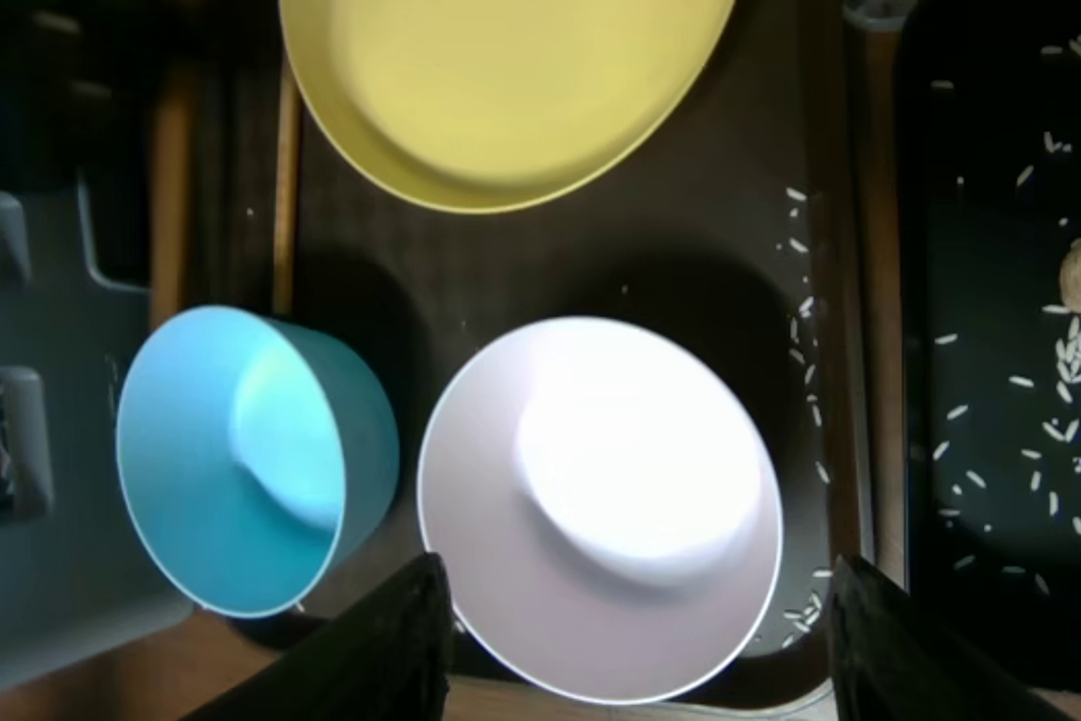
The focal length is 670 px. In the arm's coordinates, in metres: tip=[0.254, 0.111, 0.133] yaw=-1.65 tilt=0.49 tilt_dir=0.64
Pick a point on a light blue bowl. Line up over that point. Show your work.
Light blue bowl: pixel (256, 423)
Going straight down, the gripper lands at: (773, 446)
Gap right in the picture ~ -0.230 m
Gap up in the picture ~ -0.003 m
Picture right, in the arm's axes = (cos(yaw), sin(yaw)) = (cos(-1.65), sin(-1.65)) = (-0.079, -0.997)
Picture up, in the arm's axes = (-sin(yaw), cos(yaw)) = (0.997, -0.079)
Move = gap right * picture right + gap up * picture up = -0.230 * (-0.079, -0.997) + (-0.003) * (0.997, -0.079) = (0.015, 0.230) m
Target = tip + move = (0.254, 0.111) + (0.015, 0.230) = (0.269, 0.341) m
Distance to move = sqrt(0.015**2 + 0.230**2) = 0.230 m
Already lined up (within 0.02 m)? 0.230 >= 0.02, so no
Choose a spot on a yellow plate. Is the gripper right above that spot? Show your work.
Yellow plate: pixel (480, 99)
Going straight down, the gripper lands at: (773, 446)
Gap right in the picture ~ -0.111 m
Gap up in the picture ~ 0.127 m
Picture right, in the arm's axes = (cos(yaw), sin(yaw)) = (cos(-1.65), sin(-1.65)) = (-0.079, -0.997)
Picture up, in the arm's axes = (-sin(yaw), cos(yaw)) = (0.997, -0.079)
Move = gap right * picture right + gap up * picture up = -0.111 * (-0.079, -0.997) + 0.127 * (0.997, -0.079) = (0.135, 0.101) m
Target = tip + move = (0.254, 0.111) + (0.135, 0.101) = (0.389, 0.212) m
Distance to move = sqrt(0.135**2 + 0.101**2) = 0.169 m
Lined up (within 0.02 m)? 0.169 >= 0.02, so no
